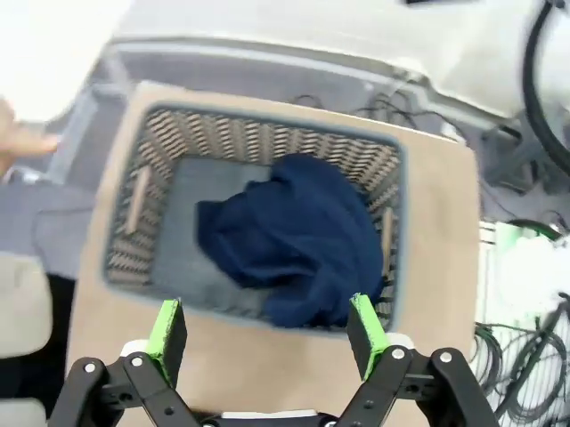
1. How far away does the grey basket near (126, 223) sit from the point where this was shot, in millimeters? Roughly is fine. Write numbers in words.
three hundred twenty-seven millimetres
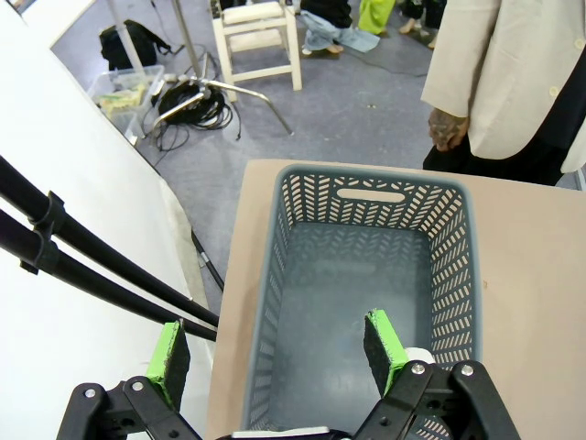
2. How far away does the empty grey basket near (449, 247) sit from the point where this was shot, in millimeters? Roughly is fine. Write numbers in words.
three hundred eighty-six millimetres
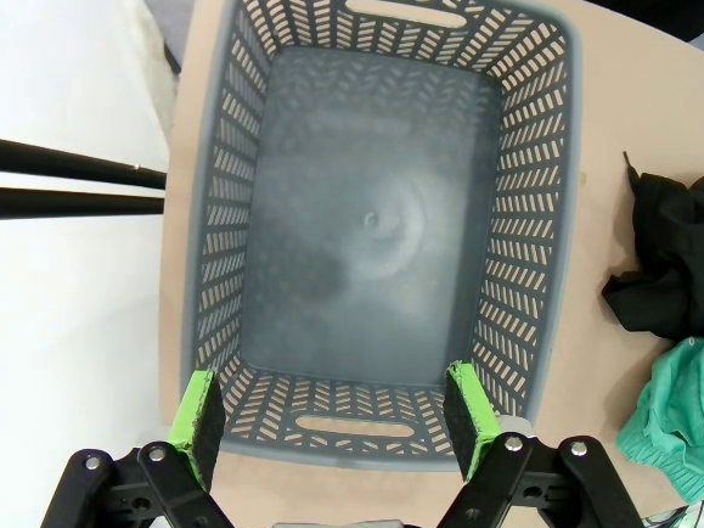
3. How far away does the surface at (168, 262) sit from the point where this was shot, in millimeters? Roughly is fine. Write numbers in words.
three hundred sixty-six millimetres
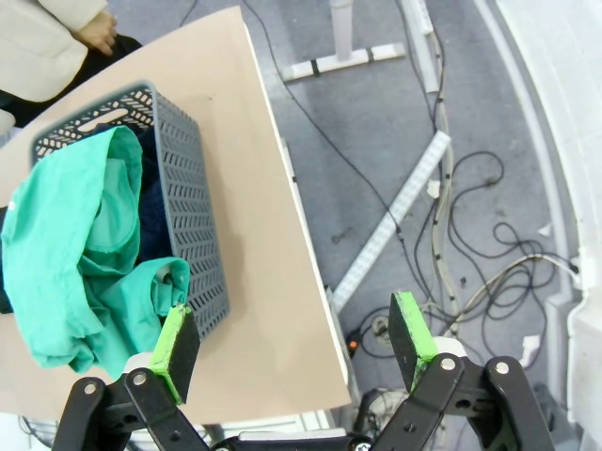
4. How far away does the surface at (340, 270) sit from the point where this was shot, in millimeters? Roughly is fine. Write numbers in words.
one thousand two hundred ninety-eight millimetres
